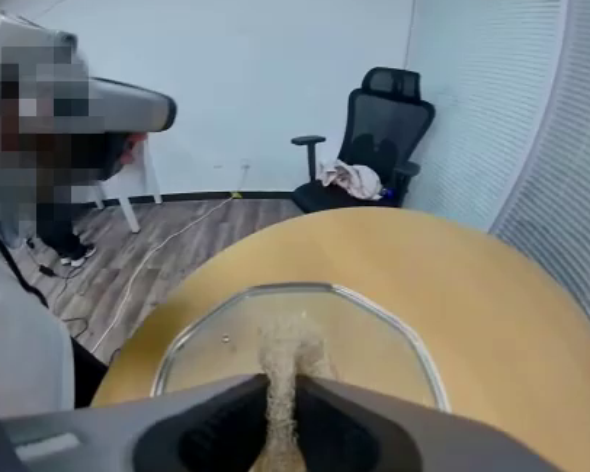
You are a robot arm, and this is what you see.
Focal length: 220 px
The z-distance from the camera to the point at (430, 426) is 0.048 metres.
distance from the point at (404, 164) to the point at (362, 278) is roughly 0.859 metres
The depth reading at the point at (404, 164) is 0.972 metres.
